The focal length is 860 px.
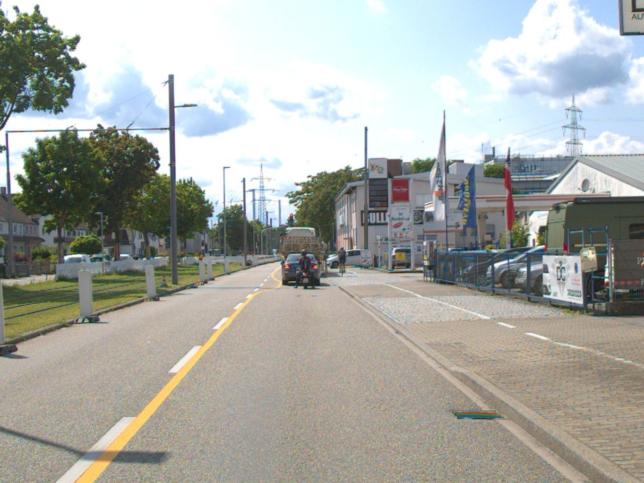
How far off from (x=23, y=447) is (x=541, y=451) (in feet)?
13.7

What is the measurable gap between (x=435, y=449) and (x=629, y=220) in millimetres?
17100

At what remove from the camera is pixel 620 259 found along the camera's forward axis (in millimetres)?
18204

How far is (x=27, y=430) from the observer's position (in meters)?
7.62

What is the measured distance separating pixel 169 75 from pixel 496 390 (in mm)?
36298

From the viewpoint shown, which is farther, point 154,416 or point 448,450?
point 154,416

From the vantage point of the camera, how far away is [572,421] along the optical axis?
7.44 metres

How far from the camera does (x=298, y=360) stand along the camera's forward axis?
12.2m

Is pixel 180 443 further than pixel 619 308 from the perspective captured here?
No

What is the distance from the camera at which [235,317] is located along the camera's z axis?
19.8 metres

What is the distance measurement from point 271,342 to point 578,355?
529cm

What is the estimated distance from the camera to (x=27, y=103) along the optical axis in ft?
132

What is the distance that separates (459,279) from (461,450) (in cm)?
2623

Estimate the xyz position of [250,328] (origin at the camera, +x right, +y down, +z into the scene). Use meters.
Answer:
(-1.42, 1.66, 16.97)

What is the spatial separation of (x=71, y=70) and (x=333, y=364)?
3325 cm

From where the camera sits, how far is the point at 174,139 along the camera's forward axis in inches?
1693

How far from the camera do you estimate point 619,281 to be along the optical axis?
59.7 ft

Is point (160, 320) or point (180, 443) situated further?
point (160, 320)

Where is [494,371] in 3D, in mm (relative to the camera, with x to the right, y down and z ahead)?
(2097, 1516, 10444)

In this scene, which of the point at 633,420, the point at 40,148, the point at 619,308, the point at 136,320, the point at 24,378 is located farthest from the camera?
the point at 40,148

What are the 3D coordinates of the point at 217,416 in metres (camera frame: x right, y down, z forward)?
(-0.99, 1.58, 8.10)

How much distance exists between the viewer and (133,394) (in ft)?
30.3

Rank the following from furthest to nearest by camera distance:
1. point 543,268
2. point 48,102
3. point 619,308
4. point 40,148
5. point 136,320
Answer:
point 40,148 → point 48,102 → point 543,268 → point 136,320 → point 619,308
